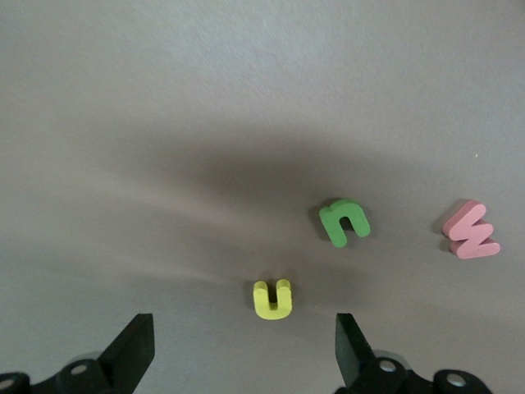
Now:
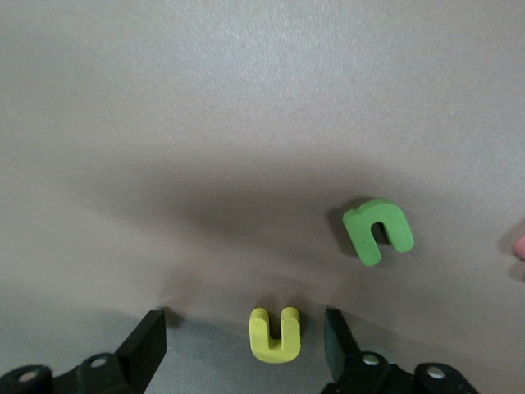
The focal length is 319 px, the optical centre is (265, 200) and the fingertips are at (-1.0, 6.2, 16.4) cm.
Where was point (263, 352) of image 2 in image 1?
[264, 312]
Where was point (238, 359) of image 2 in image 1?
[238, 311]
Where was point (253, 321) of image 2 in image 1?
[257, 291]
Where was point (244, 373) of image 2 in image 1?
[245, 323]
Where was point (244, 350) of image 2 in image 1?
[243, 303]
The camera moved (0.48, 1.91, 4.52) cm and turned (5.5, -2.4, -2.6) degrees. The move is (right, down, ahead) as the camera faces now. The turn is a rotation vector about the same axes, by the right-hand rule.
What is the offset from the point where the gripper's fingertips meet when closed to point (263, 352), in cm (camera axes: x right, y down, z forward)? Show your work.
In image 1: (264, 312)
Lens distortion: small
With the camera's turn undone = (264, 312) rotated by (-5.5, 2.4, 2.6) degrees = (272, 348)
Parallax in x = 272 - 263 = 9 px, too small to triangulate
Depth by eye ~ 14.4 cm
Right of the camera = (x - centre x) * depth / focal length = (263 - 265) * 14.4 / 319 = -0.1 cm
Down from the camera = (y - centre y) * depth / focal length = (352 - 200) * 14.4 / 319 = 6.9 cm
Offset = (right, down, depth) - fingertips = (-0.1, 6.9, 14.4) - (-1.0, 6.2, 16.4) = (0.9, 0.7, -2.0) cm
Would closing now pinch that exact spot? yes
